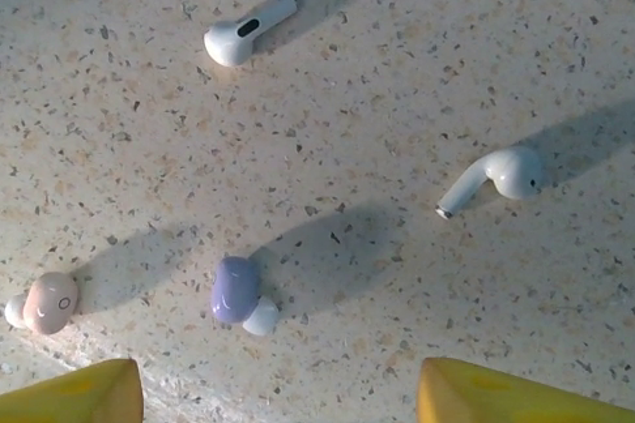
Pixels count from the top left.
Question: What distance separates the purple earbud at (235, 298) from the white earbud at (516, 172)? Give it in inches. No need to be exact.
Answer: 4 inches

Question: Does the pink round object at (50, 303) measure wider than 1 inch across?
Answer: No

